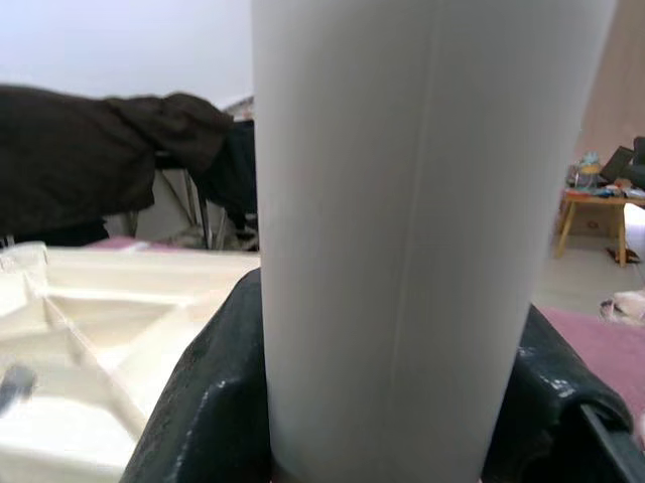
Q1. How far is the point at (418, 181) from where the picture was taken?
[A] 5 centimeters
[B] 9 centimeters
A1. A

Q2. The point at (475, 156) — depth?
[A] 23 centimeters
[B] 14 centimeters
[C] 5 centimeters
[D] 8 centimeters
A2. C

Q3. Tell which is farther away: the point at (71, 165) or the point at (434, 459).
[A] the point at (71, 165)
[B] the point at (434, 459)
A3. A

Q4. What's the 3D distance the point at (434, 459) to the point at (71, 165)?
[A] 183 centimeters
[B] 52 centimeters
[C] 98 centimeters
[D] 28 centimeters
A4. C

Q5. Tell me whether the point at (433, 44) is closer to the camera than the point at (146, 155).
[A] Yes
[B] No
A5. A

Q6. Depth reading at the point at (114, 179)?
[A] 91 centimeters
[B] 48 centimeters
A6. A

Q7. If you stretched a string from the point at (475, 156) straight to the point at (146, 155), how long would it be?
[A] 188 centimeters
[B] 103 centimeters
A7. B

